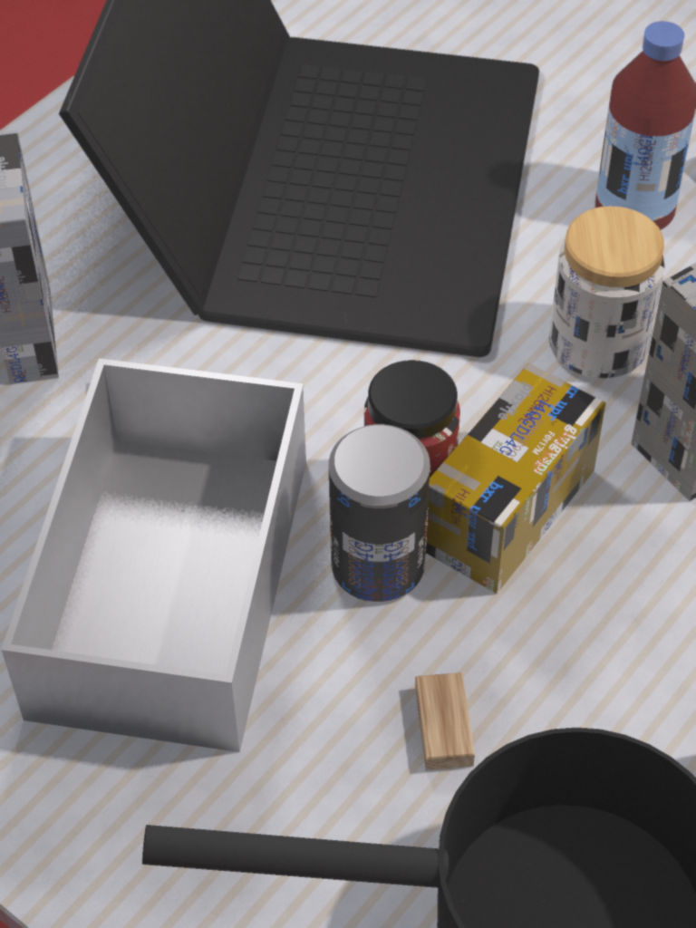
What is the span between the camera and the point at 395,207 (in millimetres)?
1431

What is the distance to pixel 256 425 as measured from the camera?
125.5 centimetres

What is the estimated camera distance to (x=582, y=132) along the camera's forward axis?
1503mm

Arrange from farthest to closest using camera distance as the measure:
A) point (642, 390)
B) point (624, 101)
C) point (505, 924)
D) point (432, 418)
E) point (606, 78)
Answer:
1. point (606, 78)
2. point (624, 101)
3. point (642, 390)
4. point (432, 418)
5. point (505, 924)

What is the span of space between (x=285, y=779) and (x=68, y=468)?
0.831 feet

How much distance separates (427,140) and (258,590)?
51.3cm

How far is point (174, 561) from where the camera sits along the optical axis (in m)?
1.231

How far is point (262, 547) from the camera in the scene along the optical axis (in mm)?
1133

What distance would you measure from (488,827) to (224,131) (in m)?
0.628

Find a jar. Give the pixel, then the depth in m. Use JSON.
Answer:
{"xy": [606, 292], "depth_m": 1.256}

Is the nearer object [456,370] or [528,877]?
[528,877]

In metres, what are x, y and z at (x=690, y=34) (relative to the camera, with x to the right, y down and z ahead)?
(0.309, -0.388, 1.582)

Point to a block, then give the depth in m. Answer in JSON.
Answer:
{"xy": [444, 721], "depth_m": 1.136}

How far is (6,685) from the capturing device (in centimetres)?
117.4

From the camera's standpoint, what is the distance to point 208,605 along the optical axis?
1208 millimetres

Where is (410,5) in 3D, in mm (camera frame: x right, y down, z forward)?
(57, -421, 1610)

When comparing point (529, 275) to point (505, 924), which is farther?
point (529, 275)

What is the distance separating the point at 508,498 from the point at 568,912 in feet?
0.887

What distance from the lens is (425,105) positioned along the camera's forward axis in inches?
59.38
